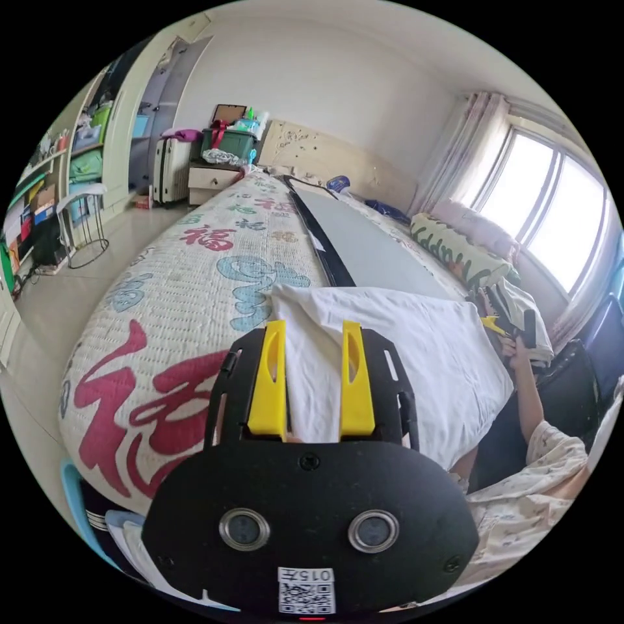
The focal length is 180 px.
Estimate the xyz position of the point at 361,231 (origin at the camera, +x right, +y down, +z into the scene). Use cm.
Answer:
(27.3, -50.7, 97.3)

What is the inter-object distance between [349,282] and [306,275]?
0.385 feet

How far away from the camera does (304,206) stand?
0.994 m

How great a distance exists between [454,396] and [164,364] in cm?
52.8

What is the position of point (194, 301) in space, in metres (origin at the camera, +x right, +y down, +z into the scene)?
(-0.211, -0.029, 0.278)

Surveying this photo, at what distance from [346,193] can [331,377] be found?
303.4 centimetres

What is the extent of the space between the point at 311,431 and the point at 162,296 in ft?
1.072

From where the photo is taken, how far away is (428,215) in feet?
5.878

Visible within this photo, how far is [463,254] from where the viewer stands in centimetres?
128.0

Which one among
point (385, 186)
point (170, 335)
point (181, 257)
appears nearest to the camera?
point (170, 335)

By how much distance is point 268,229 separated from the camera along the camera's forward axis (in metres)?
0.602

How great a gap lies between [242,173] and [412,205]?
295.0cm

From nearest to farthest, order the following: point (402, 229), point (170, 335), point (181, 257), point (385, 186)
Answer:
1. point (170, 335)
2. point (181, 257)
3. point (402, 229)
4. point (385, 186)

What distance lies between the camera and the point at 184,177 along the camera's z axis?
1660 mm

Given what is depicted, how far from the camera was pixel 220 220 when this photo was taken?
0.554 meters

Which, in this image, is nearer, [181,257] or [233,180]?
[181,257]

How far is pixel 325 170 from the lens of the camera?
90.31 inches

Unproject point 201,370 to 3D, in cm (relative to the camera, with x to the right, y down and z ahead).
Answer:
(-14.8, 6.8, 20.5)

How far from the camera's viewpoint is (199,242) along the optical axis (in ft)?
1.362

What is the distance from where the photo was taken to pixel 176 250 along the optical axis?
1.175ft

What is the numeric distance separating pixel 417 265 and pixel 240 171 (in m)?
2.162

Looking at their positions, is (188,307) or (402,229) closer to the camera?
(188,307)

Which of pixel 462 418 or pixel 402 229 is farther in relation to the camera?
pixel 402 229
